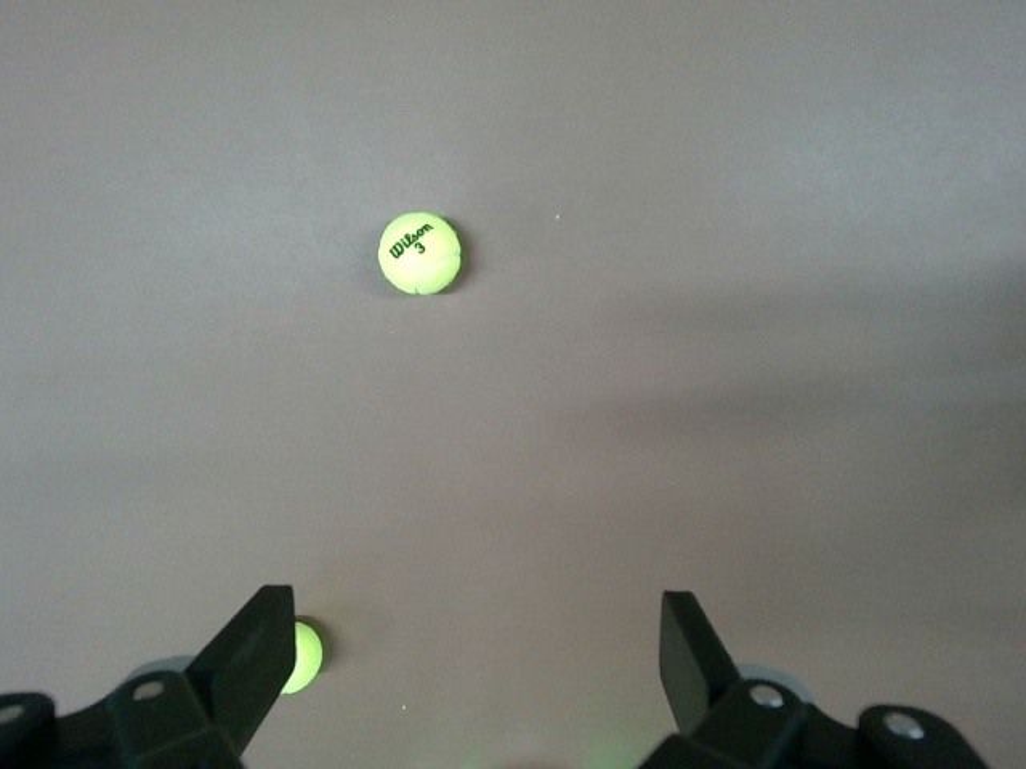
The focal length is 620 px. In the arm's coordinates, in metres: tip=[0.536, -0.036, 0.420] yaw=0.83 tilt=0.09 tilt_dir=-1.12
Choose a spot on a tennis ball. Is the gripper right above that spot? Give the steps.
Tennis ball: at (419, 252)
Going straight down, the gripper lands at: (522, 379)
Error right in the picture: about -0.078 m
Error up in the picture: about 0.115 m
Picture right, in the arm's axes = (cos(yaw), sin(yaw)) = (cos(0.83), sin(0.83)) = (0.675, 0.738)
Picture up, in the arm's axes = (-sin(yaw), cos(yaw)) = (-0.738, 0.675)
Move = error right * picture right + error up * picture up = -0.078 * (0.675, 0.738) + 0.115 * (-0.738, 0.675) = (-0.138, 0.020) m
New position = tip + move = (0.536, -0.036) + (-0.138, 0.020) = (0.398, -0.016) m
Distance to move = sqrt((-0.138)^2 + 0.020^2) = 0.139 m
Lined up (within 0.02 m)? 0.139 >= 0.02, so no
